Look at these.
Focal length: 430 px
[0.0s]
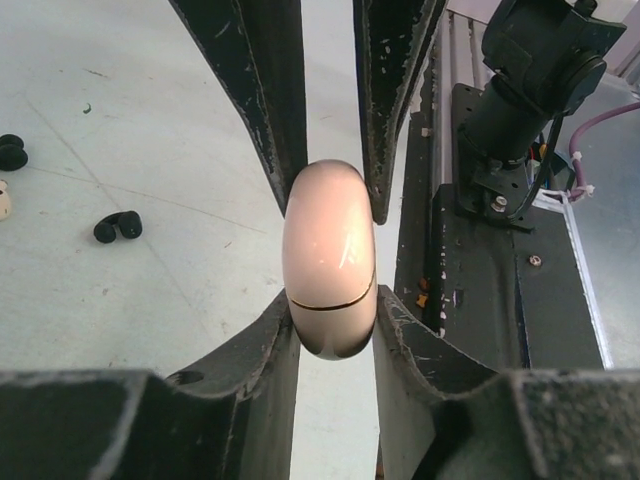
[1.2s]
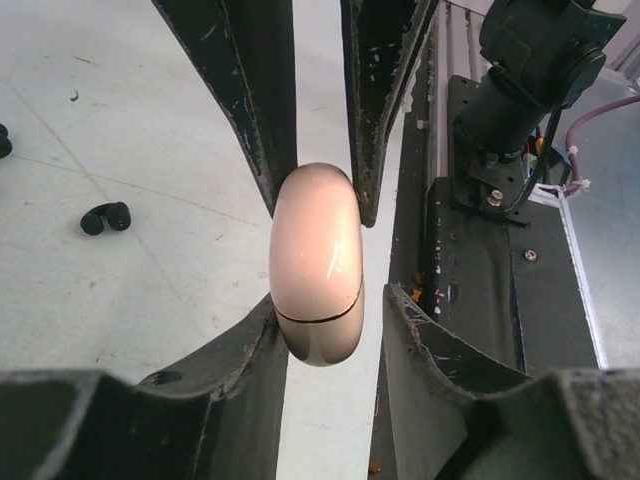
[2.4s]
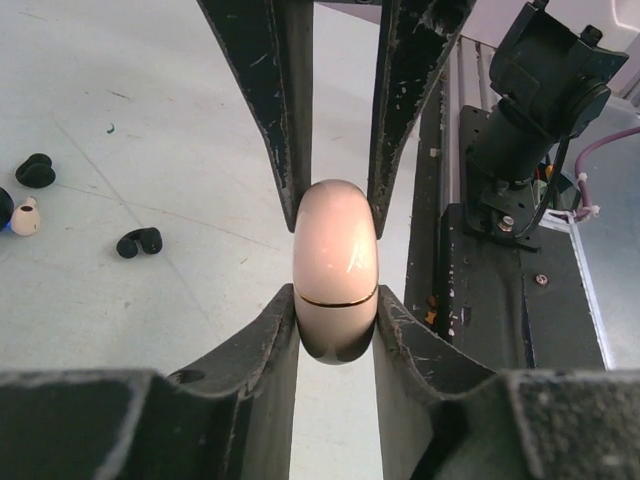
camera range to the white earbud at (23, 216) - 26.4 centimetres
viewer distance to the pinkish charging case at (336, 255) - 10.9 centimetres
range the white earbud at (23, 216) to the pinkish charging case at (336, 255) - 23.8 centimetres
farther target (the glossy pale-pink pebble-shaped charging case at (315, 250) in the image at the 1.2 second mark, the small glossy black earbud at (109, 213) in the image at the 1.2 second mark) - The small glossy black earbud
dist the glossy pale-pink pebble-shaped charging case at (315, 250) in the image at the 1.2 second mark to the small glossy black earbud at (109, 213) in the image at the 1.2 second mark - 20.1 centimetres
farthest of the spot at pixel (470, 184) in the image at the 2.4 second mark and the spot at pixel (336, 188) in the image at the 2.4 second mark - The spot at pixel (470, 184) in the image at the 2.4 second mark
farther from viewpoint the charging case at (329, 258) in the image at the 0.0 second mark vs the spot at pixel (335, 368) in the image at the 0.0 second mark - The spot at pixel (335, 368) in the image at the 0.0 second mark
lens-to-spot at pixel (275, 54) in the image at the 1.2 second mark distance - 10.9 centimetres
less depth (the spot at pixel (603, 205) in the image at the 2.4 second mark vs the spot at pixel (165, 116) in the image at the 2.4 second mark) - The spot at pixel (165, 116) in the image at the 2.4 second mark
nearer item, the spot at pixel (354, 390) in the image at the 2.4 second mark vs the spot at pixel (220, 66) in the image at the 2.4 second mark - The spot at pixel (354, 390) in the image at the 2.4 second mark
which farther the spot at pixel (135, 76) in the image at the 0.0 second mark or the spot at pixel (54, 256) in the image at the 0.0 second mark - The spot at pixel (135, 76) in the image at the 0.0 second mark
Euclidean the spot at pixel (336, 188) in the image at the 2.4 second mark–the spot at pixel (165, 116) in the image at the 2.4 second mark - 29.6 centimetres
